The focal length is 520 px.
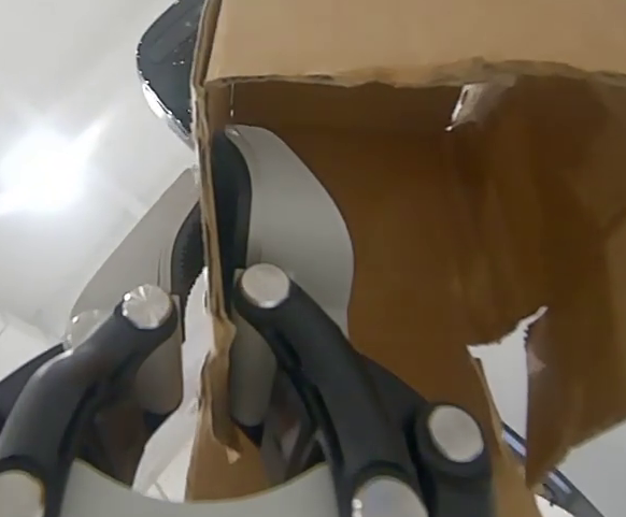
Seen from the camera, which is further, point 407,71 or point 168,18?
point 168,18

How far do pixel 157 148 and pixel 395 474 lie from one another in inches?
168.73

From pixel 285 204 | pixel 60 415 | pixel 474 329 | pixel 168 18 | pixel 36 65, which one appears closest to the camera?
pixel 60 415

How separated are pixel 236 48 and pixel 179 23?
1.536ft

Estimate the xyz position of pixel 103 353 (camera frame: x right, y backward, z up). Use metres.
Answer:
(-0.030, -0.078, -0.015)

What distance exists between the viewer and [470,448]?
3.04 inches

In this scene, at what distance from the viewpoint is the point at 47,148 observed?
363.3 centimetres

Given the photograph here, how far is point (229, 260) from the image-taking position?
0.333 ft

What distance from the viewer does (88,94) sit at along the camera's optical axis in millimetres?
3554

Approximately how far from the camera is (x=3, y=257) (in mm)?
3969

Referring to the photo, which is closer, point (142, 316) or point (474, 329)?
point (142, 316)

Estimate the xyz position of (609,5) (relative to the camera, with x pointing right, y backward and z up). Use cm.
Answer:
(5.4, -9.9, 4.6)

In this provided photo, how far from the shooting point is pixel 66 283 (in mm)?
4394

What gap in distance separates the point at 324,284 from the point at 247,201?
0.021 m

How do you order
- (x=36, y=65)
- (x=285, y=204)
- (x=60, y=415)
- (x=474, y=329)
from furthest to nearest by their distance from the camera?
(x=36, y=65) → (x=474, y=329) → (x=285, y=204) → (x=60, y=415)

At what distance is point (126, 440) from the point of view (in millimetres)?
86

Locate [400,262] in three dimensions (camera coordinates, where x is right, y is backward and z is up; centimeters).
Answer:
(2.9, -18.0, -0.1)

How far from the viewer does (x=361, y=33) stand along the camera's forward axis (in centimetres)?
8.7

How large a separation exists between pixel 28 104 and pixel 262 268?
4007 mm

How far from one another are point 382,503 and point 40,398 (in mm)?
45

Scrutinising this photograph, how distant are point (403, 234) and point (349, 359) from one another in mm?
106

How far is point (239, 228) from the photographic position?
0.330 feet
